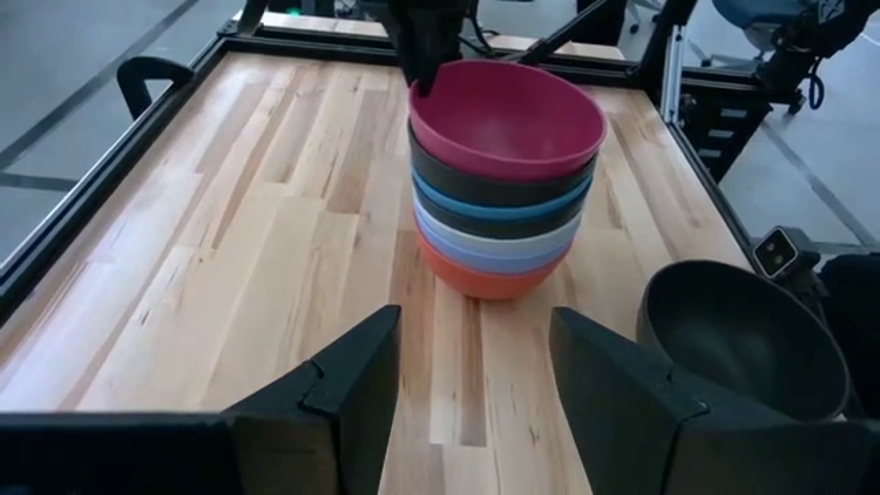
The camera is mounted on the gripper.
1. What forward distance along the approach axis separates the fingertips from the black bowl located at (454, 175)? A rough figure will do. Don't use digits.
twenty-one centimetres
